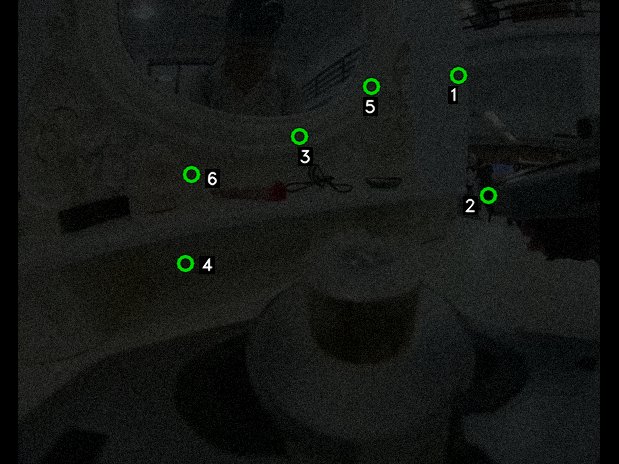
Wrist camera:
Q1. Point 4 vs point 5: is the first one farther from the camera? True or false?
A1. False

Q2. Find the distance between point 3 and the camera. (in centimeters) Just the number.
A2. 24.4

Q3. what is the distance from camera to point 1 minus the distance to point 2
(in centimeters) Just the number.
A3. 31.9

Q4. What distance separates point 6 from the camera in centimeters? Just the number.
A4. 21.3

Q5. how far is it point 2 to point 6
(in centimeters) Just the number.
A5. 29.5

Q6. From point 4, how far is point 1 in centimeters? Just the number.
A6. 91.2

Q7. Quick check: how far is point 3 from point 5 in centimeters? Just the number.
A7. 17.5

